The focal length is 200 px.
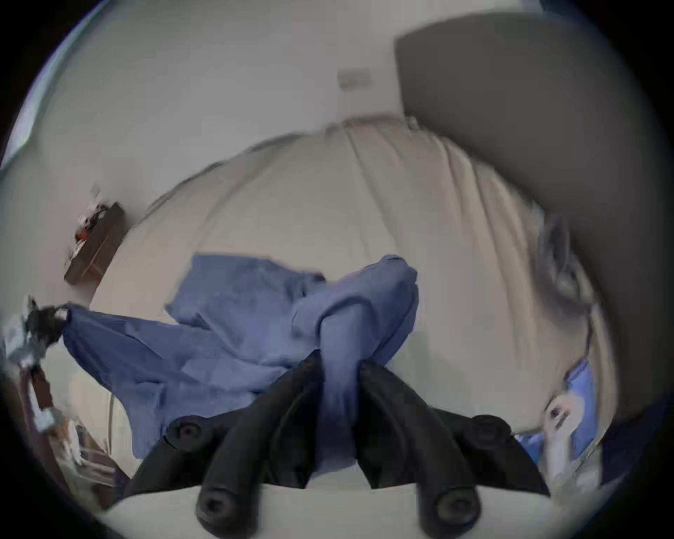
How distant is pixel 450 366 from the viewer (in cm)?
23.8

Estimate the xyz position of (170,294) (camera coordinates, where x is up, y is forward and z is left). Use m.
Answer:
(-0.065, 0.411, 0.444)

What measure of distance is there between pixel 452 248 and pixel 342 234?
9.59 inches

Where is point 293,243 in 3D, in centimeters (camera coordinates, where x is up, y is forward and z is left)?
(6.3, 45.5, 10.1)

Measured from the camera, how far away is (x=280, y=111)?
86.1cm

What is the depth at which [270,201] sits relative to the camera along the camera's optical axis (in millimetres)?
612

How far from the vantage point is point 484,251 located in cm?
35.4

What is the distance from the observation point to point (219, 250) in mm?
487

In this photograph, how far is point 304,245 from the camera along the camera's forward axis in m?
0.442

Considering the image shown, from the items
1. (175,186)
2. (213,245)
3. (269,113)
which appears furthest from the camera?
(175,186)

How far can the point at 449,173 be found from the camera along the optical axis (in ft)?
1.933

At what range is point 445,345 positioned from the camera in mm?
259

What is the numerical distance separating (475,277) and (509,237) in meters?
0.190

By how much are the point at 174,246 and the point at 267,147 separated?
2.673 ft

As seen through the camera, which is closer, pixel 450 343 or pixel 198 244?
pixel 450 343

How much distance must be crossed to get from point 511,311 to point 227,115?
145.6 centimetres

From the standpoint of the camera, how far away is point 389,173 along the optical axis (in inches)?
24.60

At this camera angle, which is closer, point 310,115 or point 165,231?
point 165,231

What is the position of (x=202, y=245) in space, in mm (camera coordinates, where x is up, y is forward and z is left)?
(74, 520, 411)

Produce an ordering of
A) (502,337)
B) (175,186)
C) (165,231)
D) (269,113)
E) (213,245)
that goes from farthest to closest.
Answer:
1. (175,186)
2. (269,113)
3. (165,231)
4. (213,245)
5. (502,337)

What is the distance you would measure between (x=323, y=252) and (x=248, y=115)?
1057mm

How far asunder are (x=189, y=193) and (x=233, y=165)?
0.325 meters

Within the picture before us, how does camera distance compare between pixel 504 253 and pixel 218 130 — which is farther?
pixel 218 130
